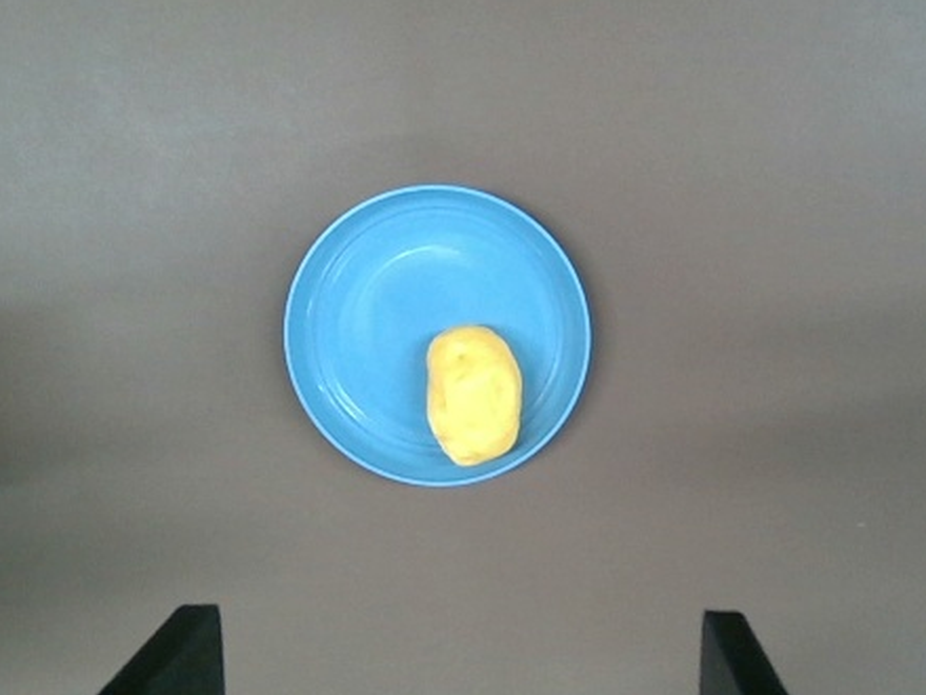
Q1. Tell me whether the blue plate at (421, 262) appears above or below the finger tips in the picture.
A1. above

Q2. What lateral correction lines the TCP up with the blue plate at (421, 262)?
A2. left: 52 mm

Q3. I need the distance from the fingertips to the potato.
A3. approx. 349 mm

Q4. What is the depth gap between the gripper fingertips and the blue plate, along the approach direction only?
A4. approx. 386 mm

